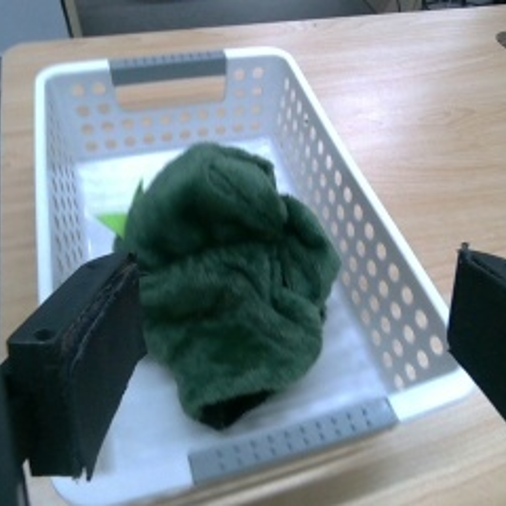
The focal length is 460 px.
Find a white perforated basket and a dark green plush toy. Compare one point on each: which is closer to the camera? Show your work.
White perforated basket: pixel (386, 374), depth ≈ 25.7 cm
Dark green plush toy: pixel (237, 258), depth ≈ 21.3 cm
Depths: 21.3 < 25.7
Closer: dark green plush toy
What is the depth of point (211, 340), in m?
0.22
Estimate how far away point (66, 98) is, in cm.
30.3
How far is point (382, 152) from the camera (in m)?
0.39
